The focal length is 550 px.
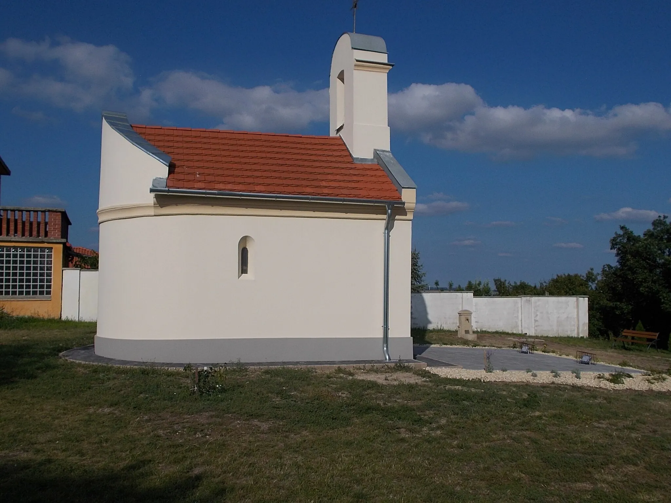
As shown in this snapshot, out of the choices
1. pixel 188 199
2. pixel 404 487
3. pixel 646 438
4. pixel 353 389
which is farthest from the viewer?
pixel 188 199

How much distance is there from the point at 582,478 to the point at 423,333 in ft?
54.8

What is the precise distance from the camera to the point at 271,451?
679 cm

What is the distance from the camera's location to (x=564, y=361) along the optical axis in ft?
53.4

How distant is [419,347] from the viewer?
707 inches

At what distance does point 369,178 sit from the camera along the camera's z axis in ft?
46.1

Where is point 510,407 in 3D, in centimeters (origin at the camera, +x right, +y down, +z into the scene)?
(291, 260, 910)

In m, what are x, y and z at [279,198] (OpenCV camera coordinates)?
(-1.30, -1.22, 12.69)

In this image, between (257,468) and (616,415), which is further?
(616,415)

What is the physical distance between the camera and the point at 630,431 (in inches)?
322

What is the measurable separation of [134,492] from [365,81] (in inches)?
491

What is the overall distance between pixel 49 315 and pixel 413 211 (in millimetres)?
17111

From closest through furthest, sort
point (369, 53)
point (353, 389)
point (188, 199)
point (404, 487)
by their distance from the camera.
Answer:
1. point (404, 487)
2. point (353, 389)
3. point (188, 199)
4. point (369, 53)

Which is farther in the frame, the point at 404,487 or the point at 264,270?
the point at 264,270

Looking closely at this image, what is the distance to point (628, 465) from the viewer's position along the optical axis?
6.77m

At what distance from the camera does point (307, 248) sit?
13.0 meters

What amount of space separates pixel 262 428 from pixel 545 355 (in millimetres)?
12667

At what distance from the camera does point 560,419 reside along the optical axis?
28.1 feet

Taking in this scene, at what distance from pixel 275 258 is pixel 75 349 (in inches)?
248

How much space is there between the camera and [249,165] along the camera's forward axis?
13.6m

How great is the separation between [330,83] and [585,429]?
12998 millimetres

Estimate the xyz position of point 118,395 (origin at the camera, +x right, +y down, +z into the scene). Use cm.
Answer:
(-364, 241, 918)

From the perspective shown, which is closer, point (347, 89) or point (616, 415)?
point (616, 415)
